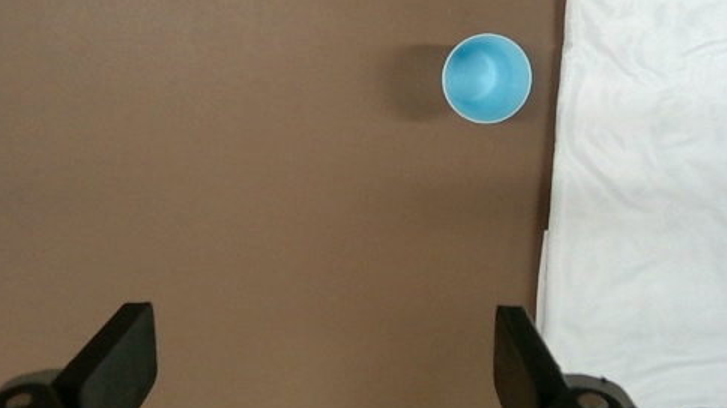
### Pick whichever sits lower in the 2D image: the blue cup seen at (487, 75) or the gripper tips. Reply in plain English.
In the 2D image, the gripper tips appear lower than the blue cup seen at (487, 75).

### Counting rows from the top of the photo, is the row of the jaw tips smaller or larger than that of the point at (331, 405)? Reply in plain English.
The row number is smaller for the jaw tips.

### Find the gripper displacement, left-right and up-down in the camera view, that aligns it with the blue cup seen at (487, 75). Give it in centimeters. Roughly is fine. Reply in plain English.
Before approaching the blue cup seen at (487, 75), the arm must first move 13 cm to the right and 7 cm up.

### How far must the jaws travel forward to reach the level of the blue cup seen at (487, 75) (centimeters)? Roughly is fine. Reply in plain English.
For the fingertips to be even with the blue cup seen at (487, 75), the arm must advance 42 cm.

